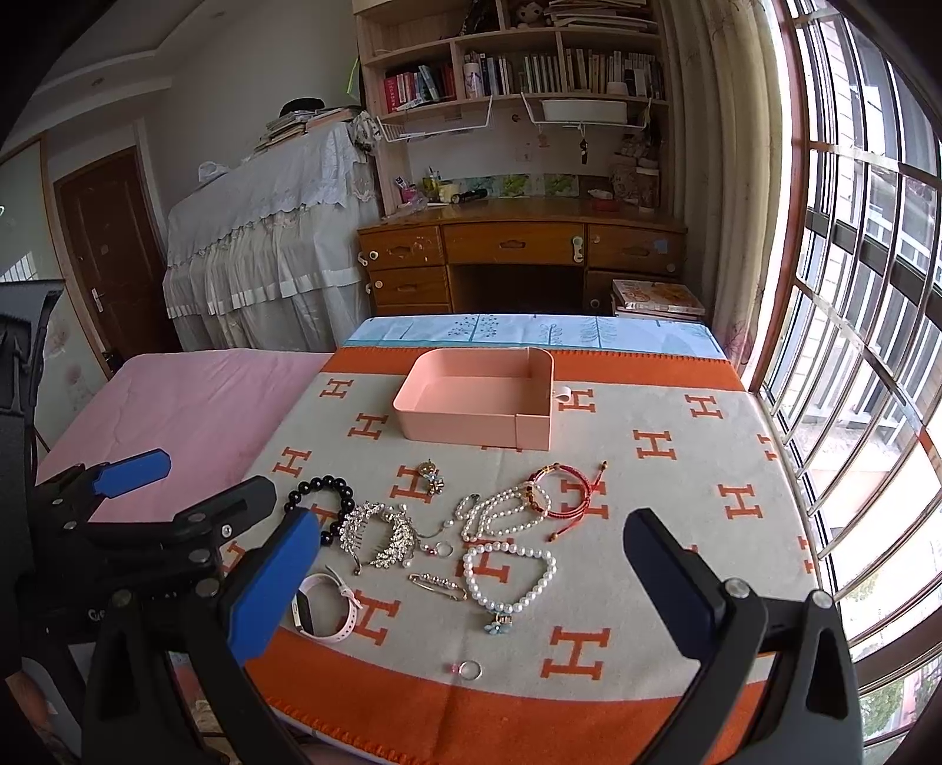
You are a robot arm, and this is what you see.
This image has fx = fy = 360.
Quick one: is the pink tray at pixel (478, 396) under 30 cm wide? Yes
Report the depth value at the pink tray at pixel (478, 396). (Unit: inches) 18.2 in
